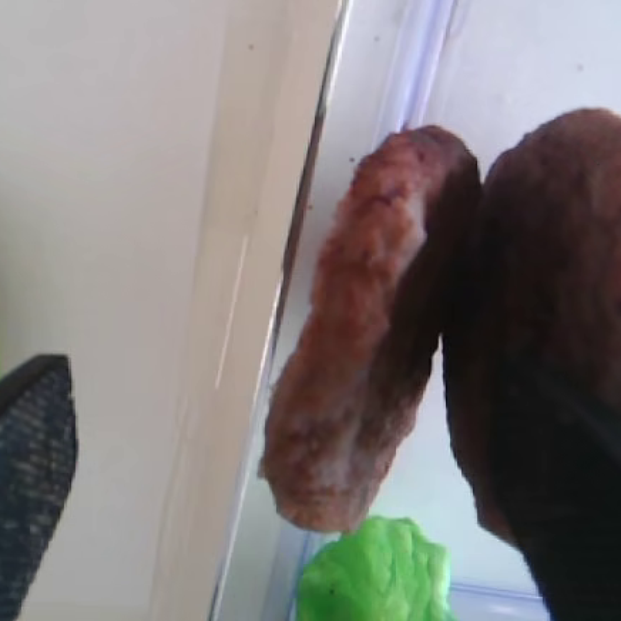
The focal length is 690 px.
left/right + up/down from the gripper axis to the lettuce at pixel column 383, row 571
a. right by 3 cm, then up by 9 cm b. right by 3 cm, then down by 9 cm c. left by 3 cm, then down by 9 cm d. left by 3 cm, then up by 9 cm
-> b
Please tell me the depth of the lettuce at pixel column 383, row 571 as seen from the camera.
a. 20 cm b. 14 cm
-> a
